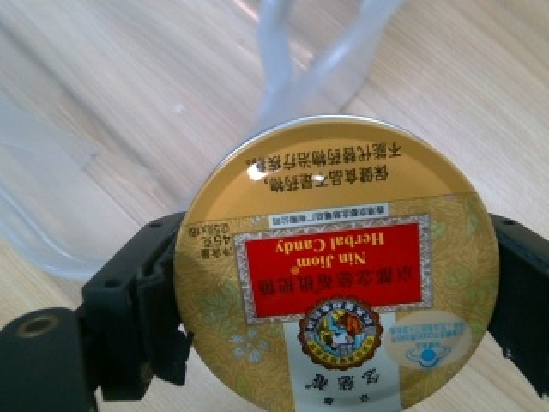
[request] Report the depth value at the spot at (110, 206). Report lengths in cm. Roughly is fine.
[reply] 23 cm
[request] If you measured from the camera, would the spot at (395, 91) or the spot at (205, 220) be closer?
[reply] the spot at (205, 220)
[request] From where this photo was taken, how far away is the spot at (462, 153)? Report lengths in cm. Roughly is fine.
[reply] 22 cm
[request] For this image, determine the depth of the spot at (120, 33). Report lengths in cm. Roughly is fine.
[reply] 24 cm
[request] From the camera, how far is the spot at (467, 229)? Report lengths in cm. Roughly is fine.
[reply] 7 cm
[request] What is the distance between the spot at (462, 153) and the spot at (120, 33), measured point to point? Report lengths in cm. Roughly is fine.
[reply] 23 cm
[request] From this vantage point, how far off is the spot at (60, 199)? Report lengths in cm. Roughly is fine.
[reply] 23 cm
